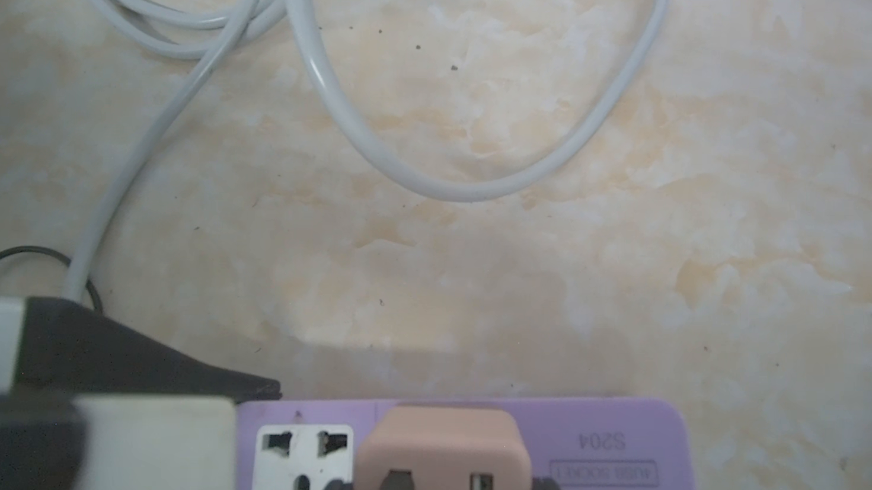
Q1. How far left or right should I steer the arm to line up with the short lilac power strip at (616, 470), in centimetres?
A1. 5.2 centimetres to the right

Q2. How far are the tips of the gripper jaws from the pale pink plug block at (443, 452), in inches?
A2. 0.6 inches

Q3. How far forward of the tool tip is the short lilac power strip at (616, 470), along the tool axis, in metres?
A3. 0.017 metres

